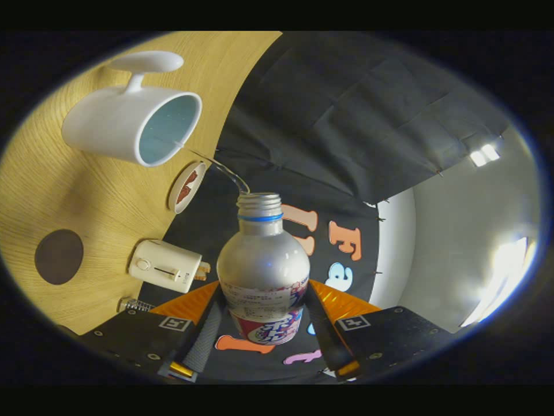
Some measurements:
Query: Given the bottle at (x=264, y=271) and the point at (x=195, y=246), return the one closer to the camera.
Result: The bottle at (x=264, y=271).
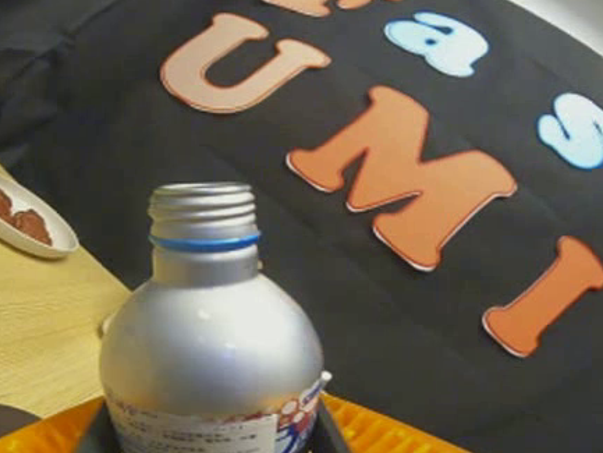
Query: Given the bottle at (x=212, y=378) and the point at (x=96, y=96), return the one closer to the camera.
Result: The bottle at (x=212, y=378).
